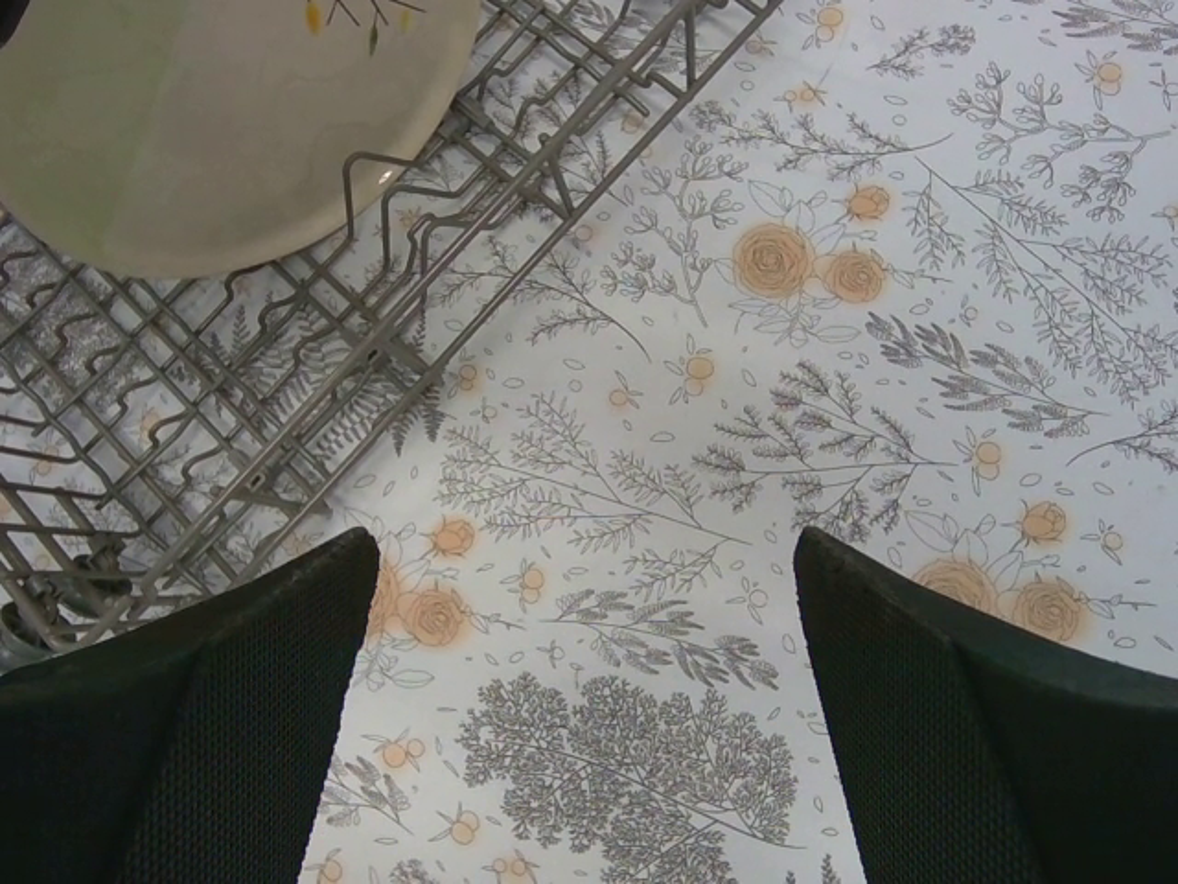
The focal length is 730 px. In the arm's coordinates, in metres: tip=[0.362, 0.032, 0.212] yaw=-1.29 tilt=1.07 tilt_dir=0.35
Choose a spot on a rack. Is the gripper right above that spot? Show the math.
Rack: at (186, 418)
Spot straight below the gripper: (639, 573)
Gap right in the image ≈ -0.239 m
Gap up in the image ≈ 0.079 m
Image right, in the arm's axes = (cos(yaw), sin(yaw)) = (cos(-1.29), sin(-1.29)) = (0.277, -0.961)
Image up, in the arm's axes = (-sin(yaw), cos(yaw)) = (0.961, 0.277)
Move = gap right × image right + gap up × image up = -0.239 × (0.277, -0.961) + 0.079 × (0.961, 0.277) = (0.010, 0.252) m
Target = tip + move = (0.362, 0.032) + (0.010, 0.252) = (0.372, 0.284) m
Length of the move = √(0.010² + 0.252²) = 0.252 m
Lined up (within 0.02 m)? 0.252 ≥ 0.02, so no
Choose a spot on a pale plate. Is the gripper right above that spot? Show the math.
Pale plate: at (254, 127)
Spot straight below the gripper: (639, 573)
Gap right in the image ≈ -0.177 m
Gap up in the image ≈ 0.205 m
Image right, in the arm's axes = (cos(yaw), sin(yaw)) = (cos(-1.29), sin(-1.29)) = (0.277, -0.961)
Image up, in the arm's axes = (-sin(yaw), cos(yaw)) = (0.961, 0.277)
Move = gap right × image right + gap up × image up = -0.177 × (0.277, -0.961) + 0.205 × (0.961, 0.277) = (0.148, 0.227) m
Target = tip + move = (0.362, 0.032) + (0.148, 0.227) = (0.510, 0.259) m
Length of the move = √(0.148² + 0.227²) = 0.271 m
Lined up (within 0.02 m)? 0.271 ≥ 0.02, so no
